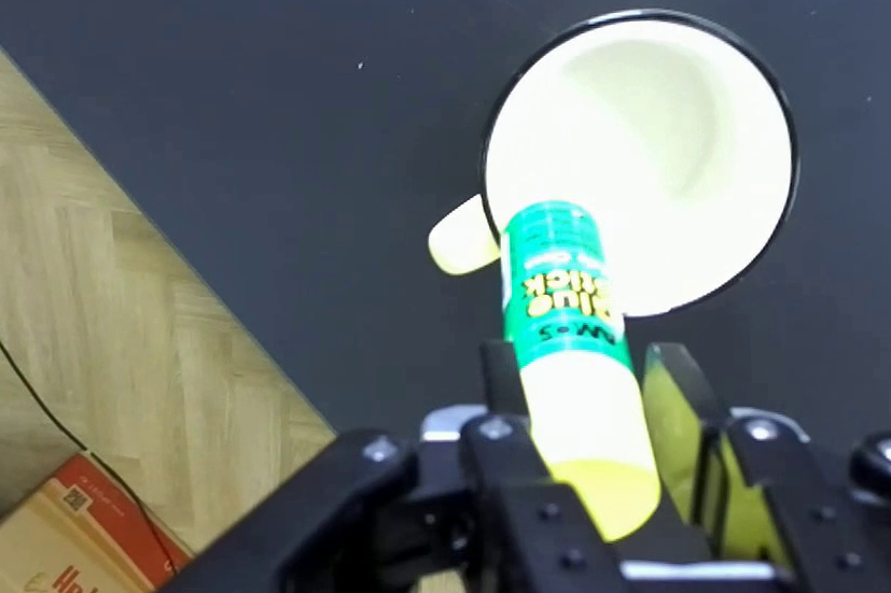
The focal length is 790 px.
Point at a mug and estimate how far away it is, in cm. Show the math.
Pixel: (639, 124)
Edge pixels: (489, 125), (791, 196)
Apparent size = √((791 − 489)² + (196 − 125)²) = 310 px
Real size ≈ 9.2 cm
Distance = focal length × real size / apparent size = 790 × 9.2 / 310 = 23.4 cm
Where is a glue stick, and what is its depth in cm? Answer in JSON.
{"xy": [562, 318], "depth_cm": 17.7}
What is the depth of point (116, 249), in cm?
120.4
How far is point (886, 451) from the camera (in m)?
0.120
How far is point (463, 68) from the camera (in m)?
0.319
